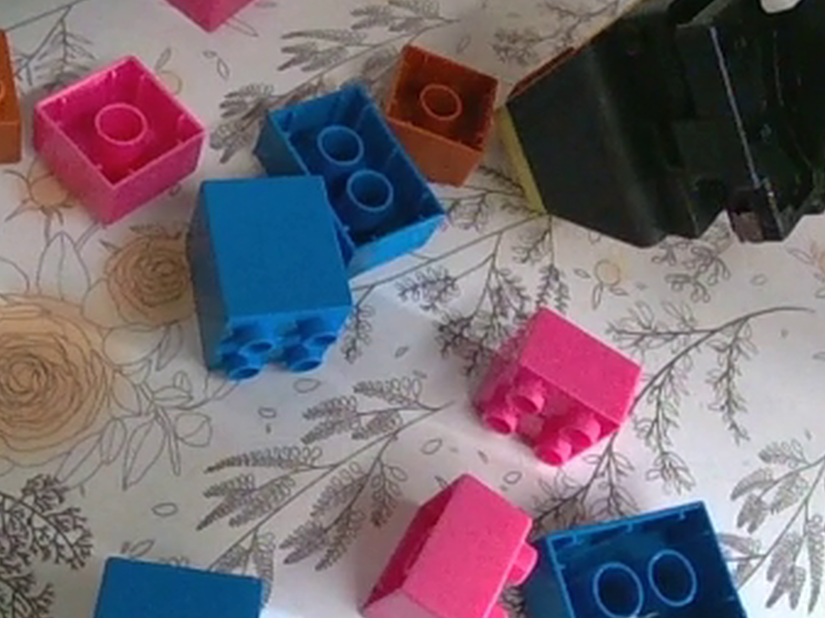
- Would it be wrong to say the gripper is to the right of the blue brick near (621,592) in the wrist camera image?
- yes
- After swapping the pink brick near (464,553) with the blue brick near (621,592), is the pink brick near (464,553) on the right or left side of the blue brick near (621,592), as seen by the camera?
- right
